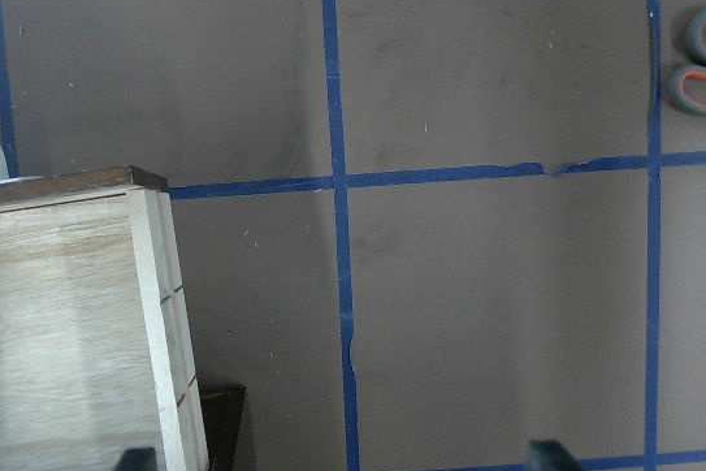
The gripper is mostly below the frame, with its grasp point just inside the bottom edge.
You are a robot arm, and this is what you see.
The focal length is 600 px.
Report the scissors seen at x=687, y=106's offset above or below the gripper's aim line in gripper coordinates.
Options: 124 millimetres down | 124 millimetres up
124 millimetres up

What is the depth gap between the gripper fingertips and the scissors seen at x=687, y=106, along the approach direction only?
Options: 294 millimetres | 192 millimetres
294 millimetres

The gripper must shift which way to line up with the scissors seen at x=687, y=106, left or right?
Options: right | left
right

